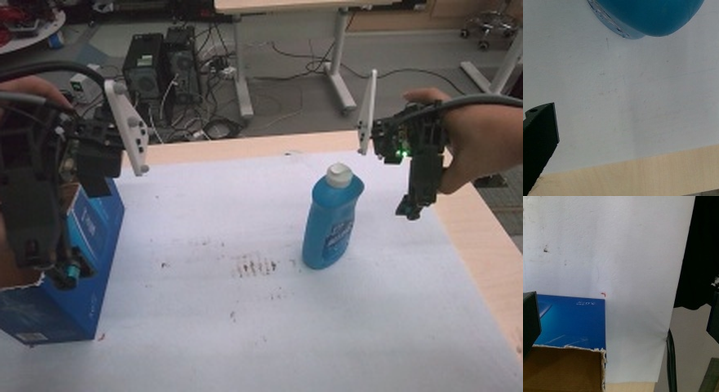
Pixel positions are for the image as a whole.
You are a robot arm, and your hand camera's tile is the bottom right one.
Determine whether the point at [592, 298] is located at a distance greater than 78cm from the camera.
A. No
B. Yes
A

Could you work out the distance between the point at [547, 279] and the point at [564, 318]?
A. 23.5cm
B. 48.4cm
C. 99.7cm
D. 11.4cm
D

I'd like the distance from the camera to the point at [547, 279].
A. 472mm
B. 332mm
B

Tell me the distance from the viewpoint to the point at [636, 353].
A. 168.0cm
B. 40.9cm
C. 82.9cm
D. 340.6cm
B

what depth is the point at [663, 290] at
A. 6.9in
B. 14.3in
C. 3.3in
B

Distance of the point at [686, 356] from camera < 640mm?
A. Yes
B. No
B

